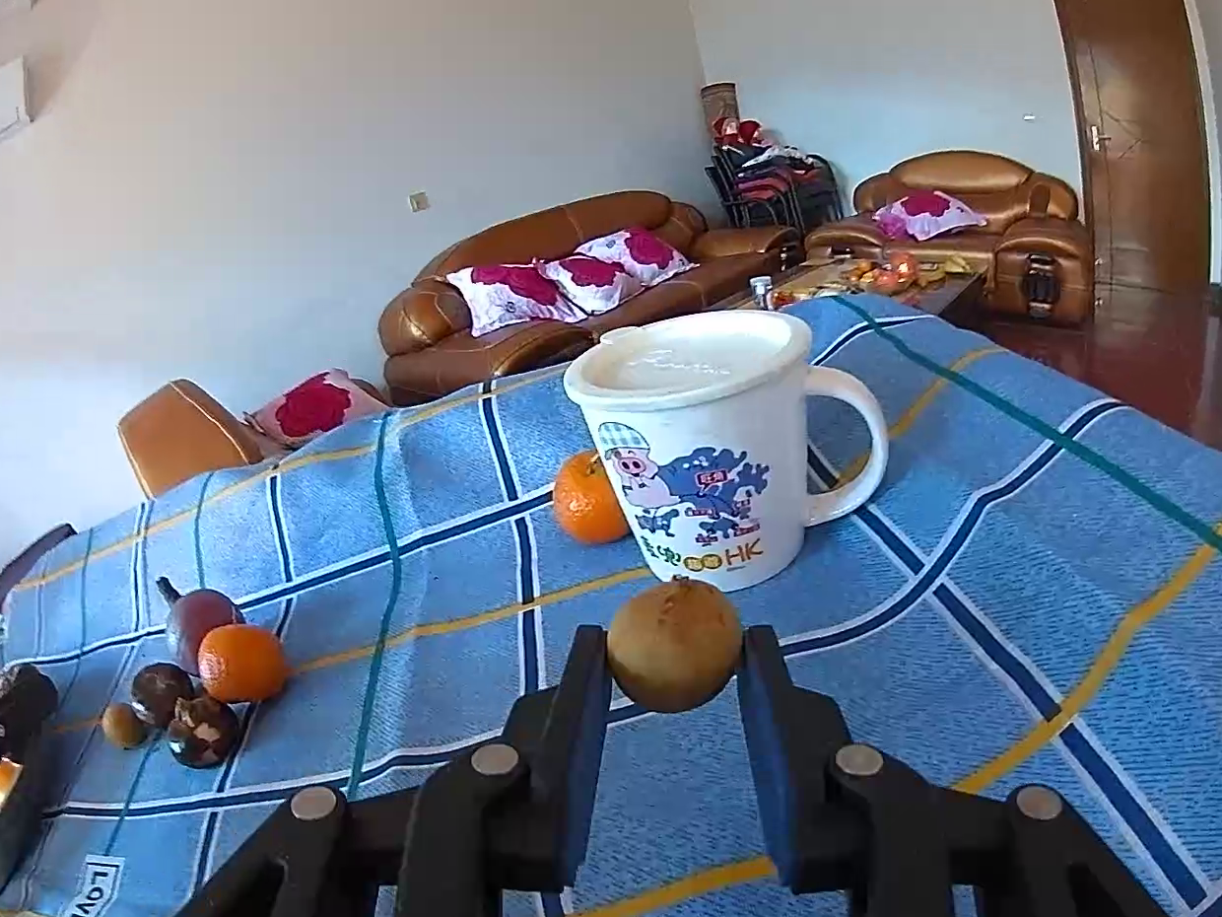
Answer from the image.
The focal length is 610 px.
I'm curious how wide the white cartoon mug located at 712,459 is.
104 millimeters.
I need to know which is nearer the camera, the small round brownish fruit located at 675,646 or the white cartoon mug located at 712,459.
The small round brownish fruit.
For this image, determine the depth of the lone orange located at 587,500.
288 millimeters.
